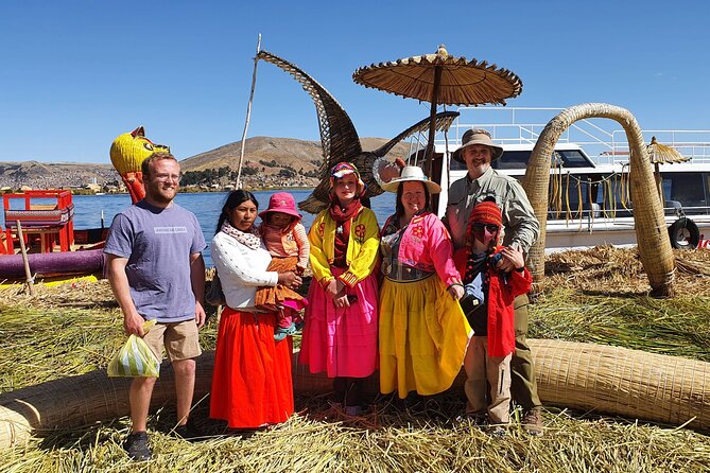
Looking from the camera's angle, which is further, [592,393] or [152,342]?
[592,393]

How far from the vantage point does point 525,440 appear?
284 cm

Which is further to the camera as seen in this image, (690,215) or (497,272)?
(690,215)

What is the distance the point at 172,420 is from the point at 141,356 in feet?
3.07

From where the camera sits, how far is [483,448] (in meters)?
2.79

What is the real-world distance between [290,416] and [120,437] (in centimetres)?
97

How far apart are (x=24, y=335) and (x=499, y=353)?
447 centimetres

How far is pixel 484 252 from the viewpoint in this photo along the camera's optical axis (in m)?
2.90

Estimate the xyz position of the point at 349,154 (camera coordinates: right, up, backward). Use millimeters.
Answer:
(-54, 831, -5309)

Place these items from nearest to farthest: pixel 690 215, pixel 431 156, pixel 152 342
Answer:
pixel 152 342 → pixel 431 156 → pixel 690 215

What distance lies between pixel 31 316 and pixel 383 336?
4399mm

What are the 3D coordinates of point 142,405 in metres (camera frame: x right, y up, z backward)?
(-1.11, -0.89, -2.76)

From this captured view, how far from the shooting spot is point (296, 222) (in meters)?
3.21

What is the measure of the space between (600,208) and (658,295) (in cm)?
652

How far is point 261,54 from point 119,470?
364cm

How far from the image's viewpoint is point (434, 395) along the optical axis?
3.45 m

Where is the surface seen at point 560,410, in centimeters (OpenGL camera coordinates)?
(130, -110, -331)

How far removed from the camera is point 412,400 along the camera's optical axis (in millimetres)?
3404

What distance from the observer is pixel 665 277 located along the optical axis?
5867mm

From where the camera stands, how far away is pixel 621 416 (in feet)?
10.6

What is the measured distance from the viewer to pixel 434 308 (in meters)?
3.03

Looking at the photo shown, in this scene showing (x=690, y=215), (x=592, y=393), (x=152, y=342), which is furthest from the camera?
(x=690, y=215)

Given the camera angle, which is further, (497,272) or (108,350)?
(108,350)
